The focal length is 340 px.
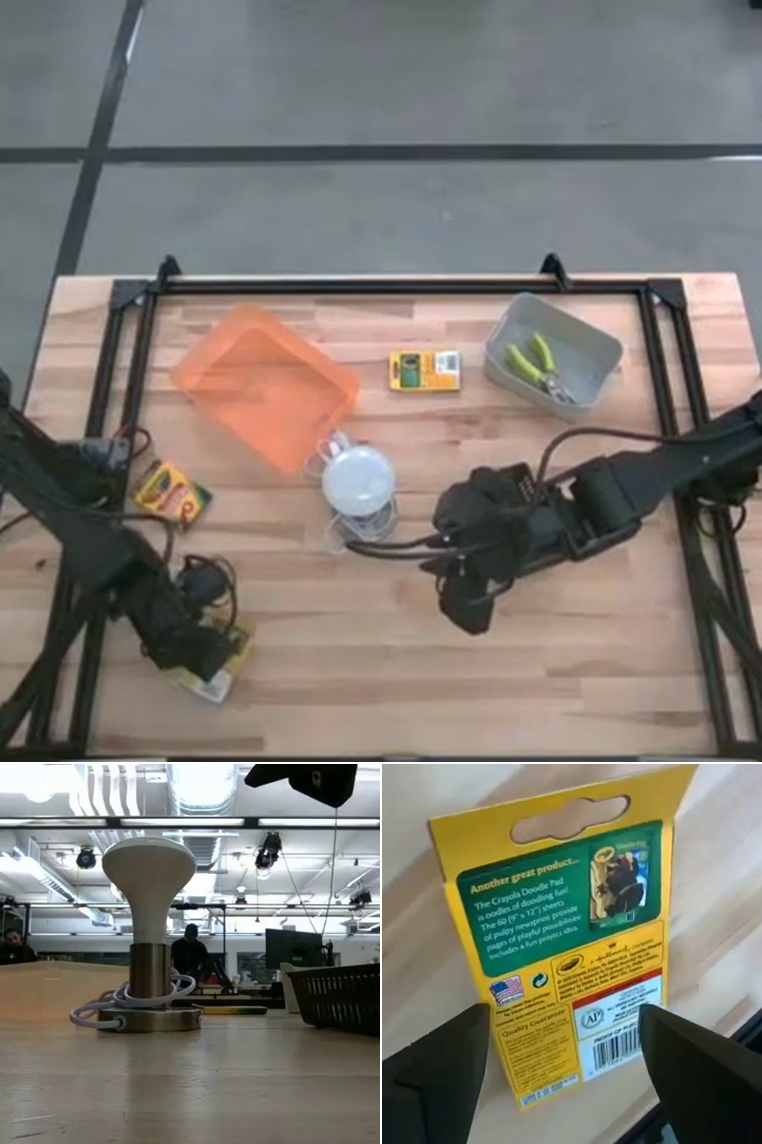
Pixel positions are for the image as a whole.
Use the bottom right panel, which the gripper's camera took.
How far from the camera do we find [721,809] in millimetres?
128

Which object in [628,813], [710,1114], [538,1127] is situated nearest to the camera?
[710,1114]

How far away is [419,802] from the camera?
0.261ft

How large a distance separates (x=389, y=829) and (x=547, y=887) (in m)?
0.043

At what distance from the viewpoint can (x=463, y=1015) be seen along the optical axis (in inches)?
3.65

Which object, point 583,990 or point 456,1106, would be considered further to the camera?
point 583,990

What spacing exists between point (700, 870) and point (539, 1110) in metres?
0.123

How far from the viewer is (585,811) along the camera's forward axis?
0.095 metres

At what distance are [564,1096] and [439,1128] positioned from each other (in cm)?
10.3

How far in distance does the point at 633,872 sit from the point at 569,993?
1.74 inches

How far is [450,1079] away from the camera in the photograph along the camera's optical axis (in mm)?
70

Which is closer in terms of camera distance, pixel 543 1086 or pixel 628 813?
pixel 628 813

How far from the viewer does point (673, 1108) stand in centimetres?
8.8

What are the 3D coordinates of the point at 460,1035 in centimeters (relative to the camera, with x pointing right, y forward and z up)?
(-2.6, 7.8, -1.9)

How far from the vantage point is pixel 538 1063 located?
0.420 feet

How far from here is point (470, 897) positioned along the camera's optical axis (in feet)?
0.286

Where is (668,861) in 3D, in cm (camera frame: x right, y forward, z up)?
(3.0, 11.2, 2.9)
